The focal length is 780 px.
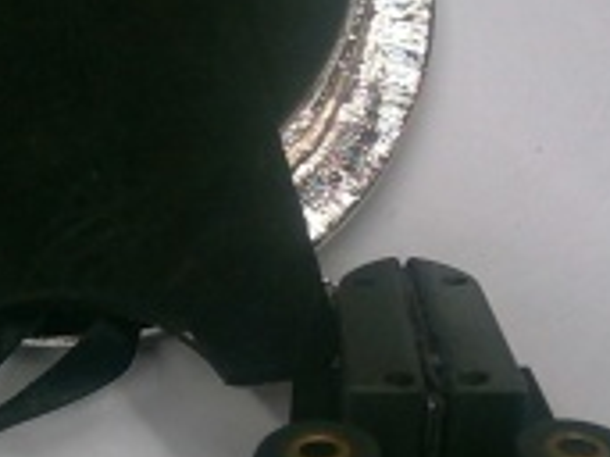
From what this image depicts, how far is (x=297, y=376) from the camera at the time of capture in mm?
86

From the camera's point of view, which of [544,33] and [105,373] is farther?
[544,33]

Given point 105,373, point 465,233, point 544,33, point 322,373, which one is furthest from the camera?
point 544,33

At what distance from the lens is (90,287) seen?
103 millimetres

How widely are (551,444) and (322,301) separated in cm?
3.4

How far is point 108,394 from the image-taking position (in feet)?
0.35

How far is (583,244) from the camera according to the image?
0.13 metres

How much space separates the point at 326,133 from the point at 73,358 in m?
0.06

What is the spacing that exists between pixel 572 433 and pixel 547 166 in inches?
2.99

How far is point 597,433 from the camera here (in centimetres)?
6.7

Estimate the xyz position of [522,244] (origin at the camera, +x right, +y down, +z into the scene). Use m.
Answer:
(0.036, 0.003, 0.126)

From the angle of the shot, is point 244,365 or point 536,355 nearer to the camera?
point 244,365

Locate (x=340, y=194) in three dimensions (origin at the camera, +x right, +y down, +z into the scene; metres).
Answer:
(0.006, -0.005, 0.126)

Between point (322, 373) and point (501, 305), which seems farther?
point (501, 305)

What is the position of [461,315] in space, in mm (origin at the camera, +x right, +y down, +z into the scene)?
(17, 10, 84)

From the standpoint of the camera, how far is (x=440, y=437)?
0.07m

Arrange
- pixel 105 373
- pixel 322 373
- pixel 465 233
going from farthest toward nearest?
pixel 465 233 → pixel 105 373 → pixel 322 373

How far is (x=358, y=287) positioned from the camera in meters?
0.09

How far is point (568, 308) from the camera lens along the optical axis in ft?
0.40

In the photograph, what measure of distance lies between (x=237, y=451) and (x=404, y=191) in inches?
2.02

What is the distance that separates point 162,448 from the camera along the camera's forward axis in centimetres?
10.5

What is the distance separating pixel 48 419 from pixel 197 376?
0.02 m

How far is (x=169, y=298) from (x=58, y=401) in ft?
0.08
